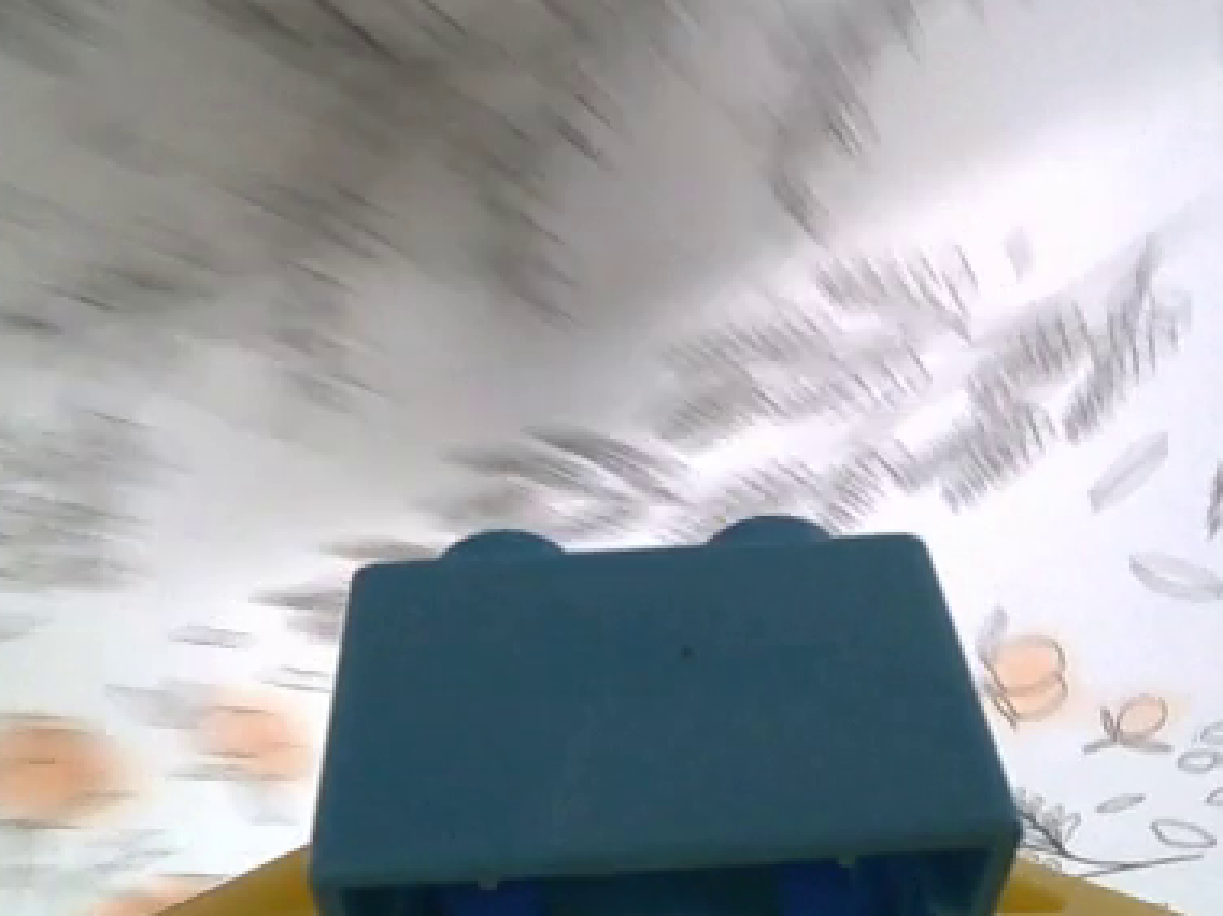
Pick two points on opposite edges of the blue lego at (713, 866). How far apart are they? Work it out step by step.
Physical size ≈ 3.1 cm
Edge pixels: (311, 866), (1008, 866)
Size in the image = 1008 - 311 = 697 px
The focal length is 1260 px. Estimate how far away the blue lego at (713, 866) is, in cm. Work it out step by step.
Distance from the camera = focal length * physical size / size in the image = 1260 * 3.1 / 697 = 5.6 cm
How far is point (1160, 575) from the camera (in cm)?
15.7
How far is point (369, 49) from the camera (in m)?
0.118
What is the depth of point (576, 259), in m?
0.130
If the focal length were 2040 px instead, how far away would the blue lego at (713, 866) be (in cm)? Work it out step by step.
Distance from the camera = focal length * physical size / size in the image = 2040 * 3.1 / 697 = 9.1 cm
